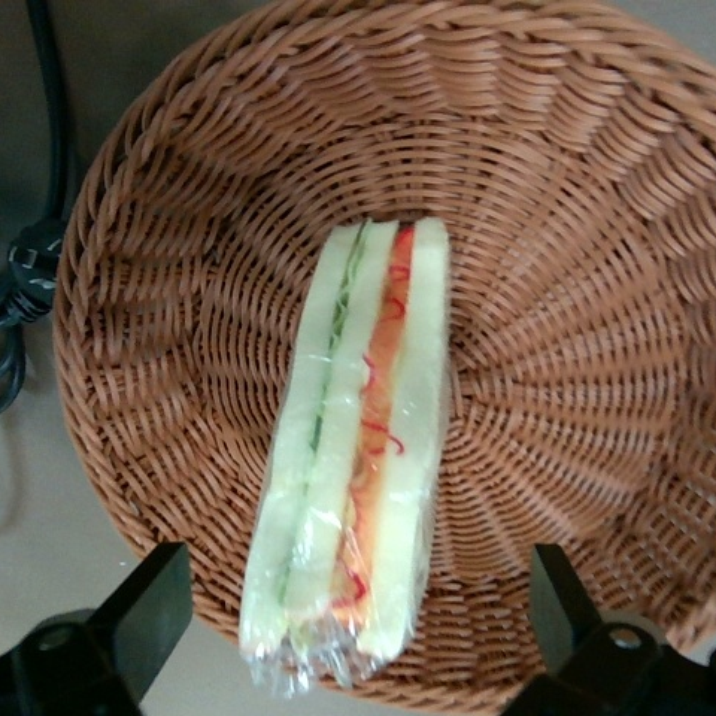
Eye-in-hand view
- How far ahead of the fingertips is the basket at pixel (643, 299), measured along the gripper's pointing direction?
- around 7.9 cm
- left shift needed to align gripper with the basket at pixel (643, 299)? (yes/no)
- no
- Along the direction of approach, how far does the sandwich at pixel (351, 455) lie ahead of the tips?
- around 2.1 cm
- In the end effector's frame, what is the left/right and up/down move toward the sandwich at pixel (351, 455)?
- left: 0.6 cm / up: 2.1 cm
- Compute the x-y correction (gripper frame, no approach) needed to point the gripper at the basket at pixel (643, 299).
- right: 10.7 cm / up: 6.7 cm
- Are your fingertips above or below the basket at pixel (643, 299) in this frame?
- below
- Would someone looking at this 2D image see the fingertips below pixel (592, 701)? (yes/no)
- no
